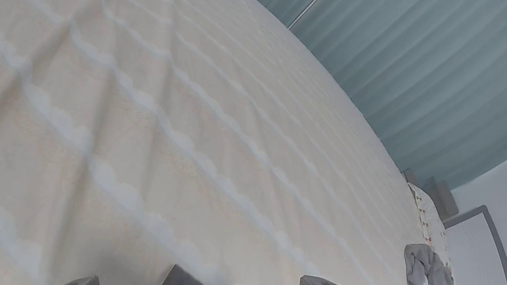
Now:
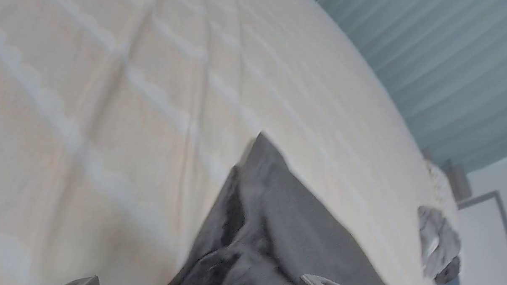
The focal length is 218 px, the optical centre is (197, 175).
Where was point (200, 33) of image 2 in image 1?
[96, 96]
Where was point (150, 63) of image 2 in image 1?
[1, 166]
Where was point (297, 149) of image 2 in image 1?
[237, 255]
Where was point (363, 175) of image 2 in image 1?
[338, 248]
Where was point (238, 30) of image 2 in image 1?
[164, 79]
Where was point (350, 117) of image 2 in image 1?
[324, 168]
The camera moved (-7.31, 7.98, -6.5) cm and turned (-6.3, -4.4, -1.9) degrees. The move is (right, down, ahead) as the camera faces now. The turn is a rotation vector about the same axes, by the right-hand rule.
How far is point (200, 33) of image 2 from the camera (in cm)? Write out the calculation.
In image 1: (96, 96)
Lens distortion: too large to triangulate
Estimated depth ≈ 23.0 cm
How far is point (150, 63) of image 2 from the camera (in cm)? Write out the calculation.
In image 1: (1, 166)
Lens distortion: too large to triangulate
Estimated depth ≈ 18.3 cm
